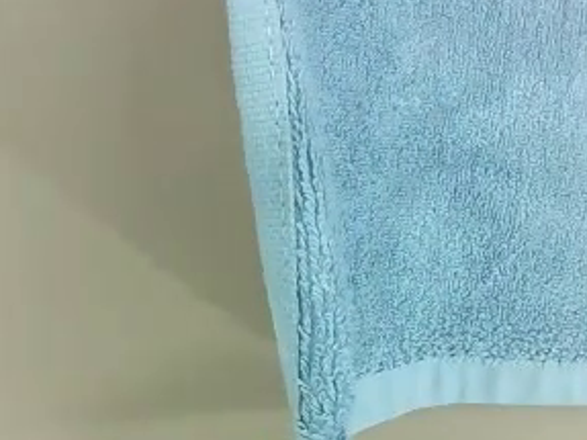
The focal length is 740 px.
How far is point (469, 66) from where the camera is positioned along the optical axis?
0.739 feet

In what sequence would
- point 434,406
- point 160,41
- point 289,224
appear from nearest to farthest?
1. point 289,224
2. point 160,41
3. point 434,406

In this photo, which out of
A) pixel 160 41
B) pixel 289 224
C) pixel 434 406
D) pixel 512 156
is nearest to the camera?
pixel 289 224

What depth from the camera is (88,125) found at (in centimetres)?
21.3

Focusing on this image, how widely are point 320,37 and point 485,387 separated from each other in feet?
0.440

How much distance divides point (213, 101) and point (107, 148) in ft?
0.113

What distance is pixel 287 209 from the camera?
13.6 centimetres

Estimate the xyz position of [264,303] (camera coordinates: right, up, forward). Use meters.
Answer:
(-0.009, -0.027, 0.236)

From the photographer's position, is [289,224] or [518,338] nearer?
[289,224]

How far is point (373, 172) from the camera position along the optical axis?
0.753 ft

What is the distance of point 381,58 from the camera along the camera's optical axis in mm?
221

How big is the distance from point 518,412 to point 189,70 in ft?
0.555

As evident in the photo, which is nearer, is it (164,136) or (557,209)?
(164,136)

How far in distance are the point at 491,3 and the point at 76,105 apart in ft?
0.425

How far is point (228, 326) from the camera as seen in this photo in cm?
23.5

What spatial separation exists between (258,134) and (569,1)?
14.1cm

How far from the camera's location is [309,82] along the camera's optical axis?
21.9cm

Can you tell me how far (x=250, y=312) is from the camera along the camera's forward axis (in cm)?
23.6

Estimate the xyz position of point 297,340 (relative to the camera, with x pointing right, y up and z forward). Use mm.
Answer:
(1, -22, 135)

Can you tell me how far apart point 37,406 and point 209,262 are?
0.076 meters

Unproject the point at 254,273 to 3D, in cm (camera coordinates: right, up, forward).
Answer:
(-1.2, -1.7, 23.3)

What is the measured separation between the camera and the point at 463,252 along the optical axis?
9.47 inches
